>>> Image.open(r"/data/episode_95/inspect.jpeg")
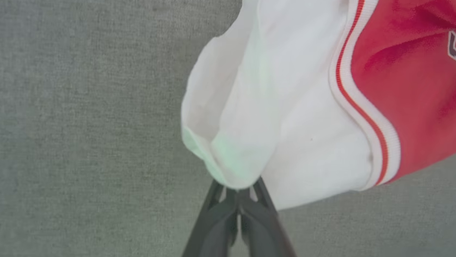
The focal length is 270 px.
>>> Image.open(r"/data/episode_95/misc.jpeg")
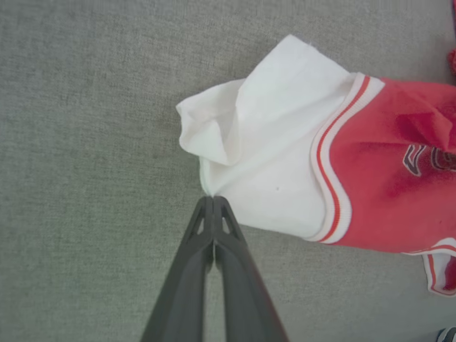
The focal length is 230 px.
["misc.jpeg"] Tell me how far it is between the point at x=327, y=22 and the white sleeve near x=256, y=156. Around 115 mm, point to point.
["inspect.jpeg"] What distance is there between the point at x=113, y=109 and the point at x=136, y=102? Around 13 mm, point to point.
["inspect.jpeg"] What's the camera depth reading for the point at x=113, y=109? About 150 mm from the camera.
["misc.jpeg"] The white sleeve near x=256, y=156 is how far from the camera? Somewhere near 127 mm.
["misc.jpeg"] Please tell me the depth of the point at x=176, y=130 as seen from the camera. Close to 128 mm.
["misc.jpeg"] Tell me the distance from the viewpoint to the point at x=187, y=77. About 128 mm.
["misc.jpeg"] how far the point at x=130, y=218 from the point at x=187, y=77 84 mm or so.
